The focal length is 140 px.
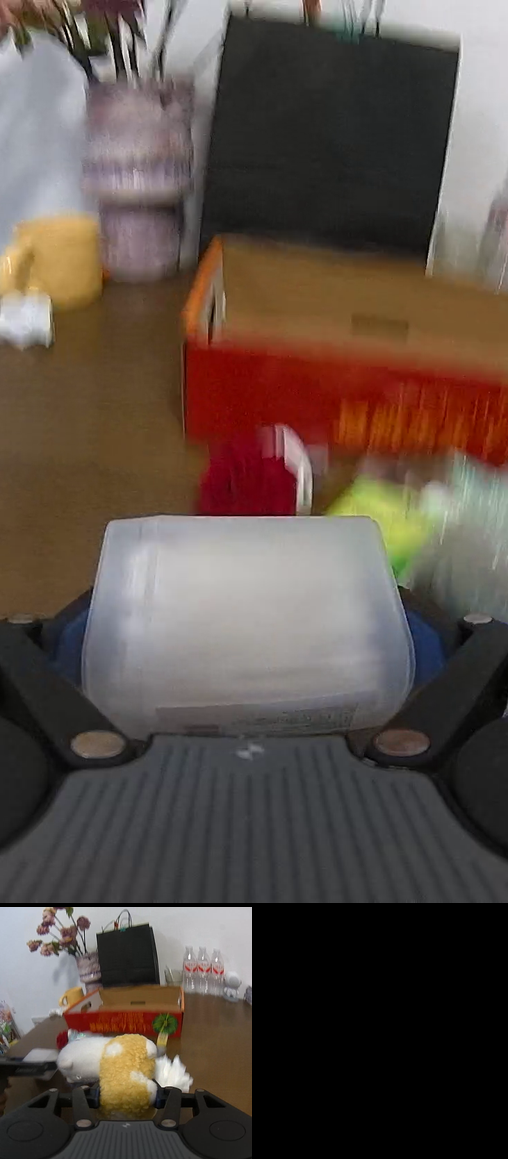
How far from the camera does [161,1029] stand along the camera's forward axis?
1.075 feet

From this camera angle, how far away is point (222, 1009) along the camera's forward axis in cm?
44.2

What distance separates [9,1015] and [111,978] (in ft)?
5.289

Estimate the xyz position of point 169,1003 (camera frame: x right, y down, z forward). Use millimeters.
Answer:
(158, -111, 510)

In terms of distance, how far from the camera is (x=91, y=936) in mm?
655

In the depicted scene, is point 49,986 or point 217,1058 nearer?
point 217,1058

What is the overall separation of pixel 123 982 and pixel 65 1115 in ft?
1.873

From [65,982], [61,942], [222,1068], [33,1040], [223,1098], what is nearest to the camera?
[223,1098]

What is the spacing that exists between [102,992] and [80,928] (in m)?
0.325

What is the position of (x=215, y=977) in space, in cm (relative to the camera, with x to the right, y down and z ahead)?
(39.2, -25.4, 51.4)

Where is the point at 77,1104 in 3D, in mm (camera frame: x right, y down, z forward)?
(-27, 38, 69)

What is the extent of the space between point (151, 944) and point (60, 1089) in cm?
57.1

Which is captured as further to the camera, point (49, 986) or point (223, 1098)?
point (49, 986)

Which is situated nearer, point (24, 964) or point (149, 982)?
point (149, 982)

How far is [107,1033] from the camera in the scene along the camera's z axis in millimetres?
386

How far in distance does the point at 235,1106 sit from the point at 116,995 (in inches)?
20.75

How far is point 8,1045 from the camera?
1.404 meters

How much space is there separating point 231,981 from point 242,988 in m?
0.122

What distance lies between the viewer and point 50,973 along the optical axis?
88.2 centimetres

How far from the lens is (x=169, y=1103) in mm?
71

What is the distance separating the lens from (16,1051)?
16.25 inches

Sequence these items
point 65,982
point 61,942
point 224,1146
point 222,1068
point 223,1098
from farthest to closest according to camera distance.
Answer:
point 65,982 > point 61,942 > point 222,1068 > point 223,1098 > point 224,1146

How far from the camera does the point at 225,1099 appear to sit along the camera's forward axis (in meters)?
0.172
